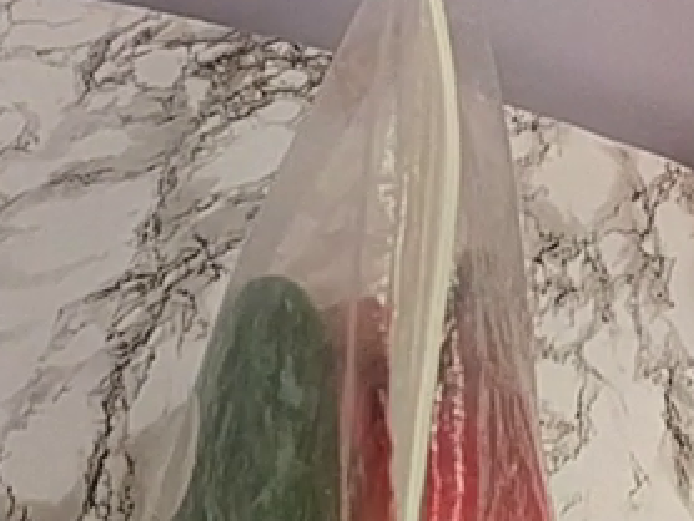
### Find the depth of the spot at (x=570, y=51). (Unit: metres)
0.617 metres

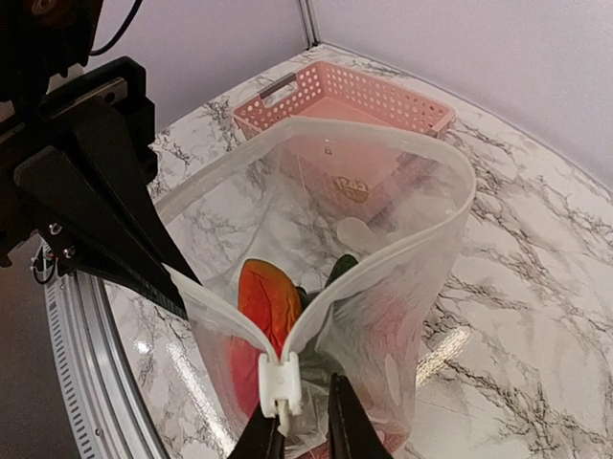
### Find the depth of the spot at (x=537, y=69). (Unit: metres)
0.389 metres

